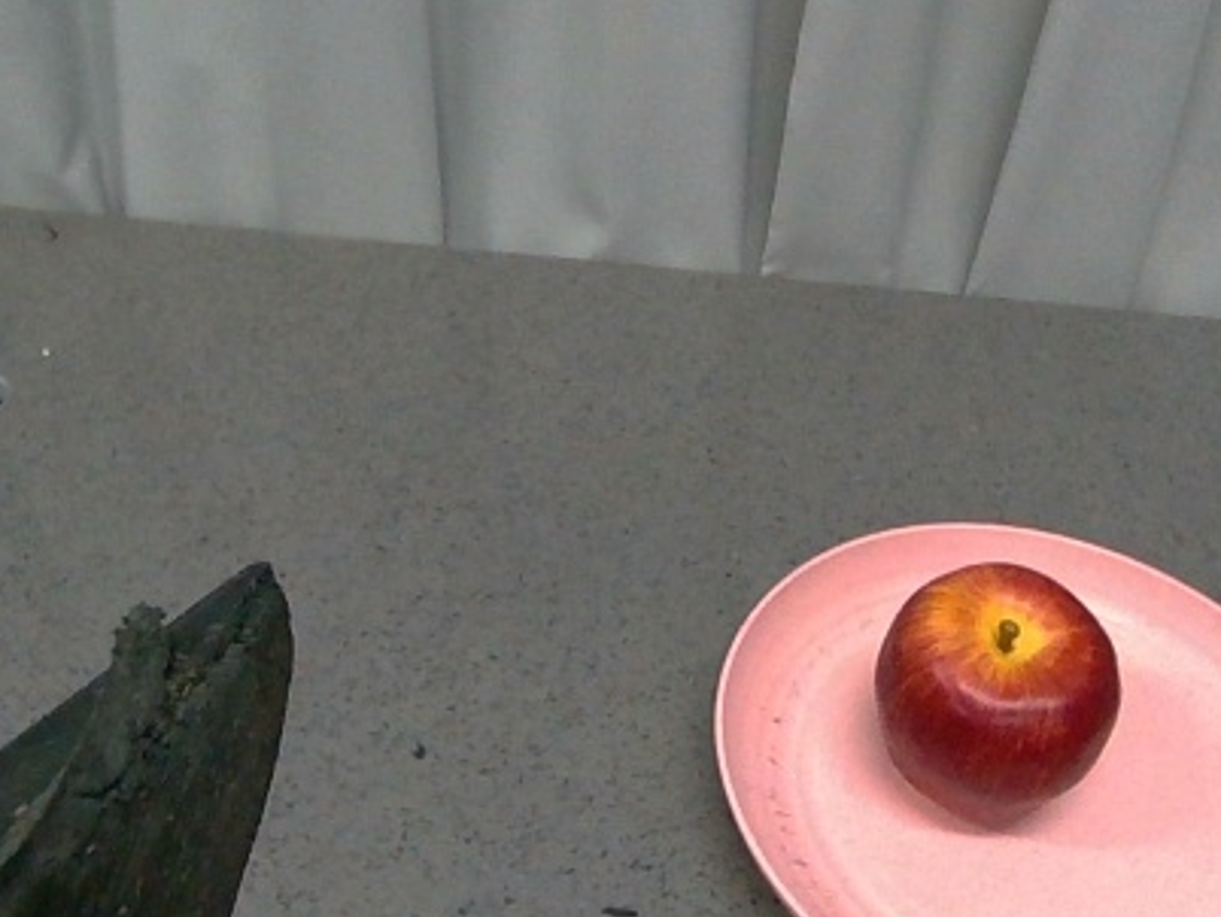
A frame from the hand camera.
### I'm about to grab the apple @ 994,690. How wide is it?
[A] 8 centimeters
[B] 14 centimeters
A

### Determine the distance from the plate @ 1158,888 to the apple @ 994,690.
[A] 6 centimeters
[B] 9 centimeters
B

